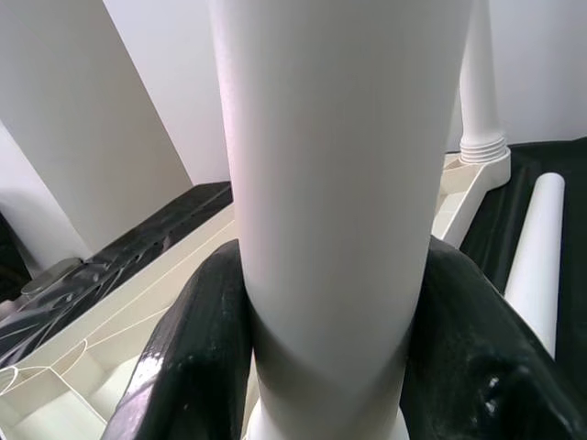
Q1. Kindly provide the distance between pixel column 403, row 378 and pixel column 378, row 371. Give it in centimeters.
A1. 0.8

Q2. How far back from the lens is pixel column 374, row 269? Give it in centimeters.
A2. 5.7

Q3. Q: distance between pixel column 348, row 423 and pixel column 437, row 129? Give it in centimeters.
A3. 5.5

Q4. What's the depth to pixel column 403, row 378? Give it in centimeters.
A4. 7.0

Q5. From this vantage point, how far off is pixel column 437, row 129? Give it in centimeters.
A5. 5.6

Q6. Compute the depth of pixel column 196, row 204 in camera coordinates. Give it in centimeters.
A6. 78.2

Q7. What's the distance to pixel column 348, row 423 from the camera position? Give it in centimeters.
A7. 6.9

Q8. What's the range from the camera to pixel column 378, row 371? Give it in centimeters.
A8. 6.5

